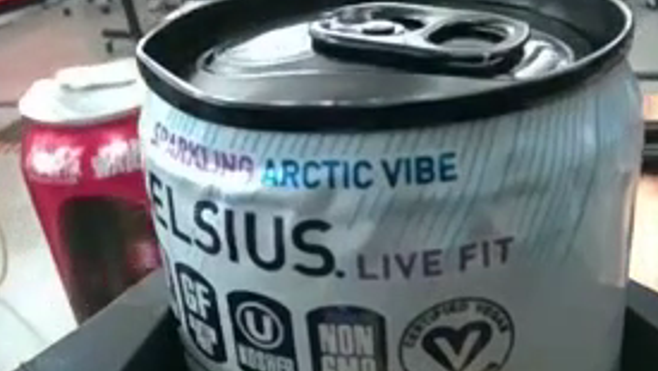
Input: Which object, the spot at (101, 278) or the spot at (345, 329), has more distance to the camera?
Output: The spot at (101, 278), I'd say.
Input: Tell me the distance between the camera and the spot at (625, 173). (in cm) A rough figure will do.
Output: I'd say 7 centimetres.
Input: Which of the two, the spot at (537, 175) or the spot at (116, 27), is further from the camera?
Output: Probably the spot at (116, 27).
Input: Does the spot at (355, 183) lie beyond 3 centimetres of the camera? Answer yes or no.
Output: Yes
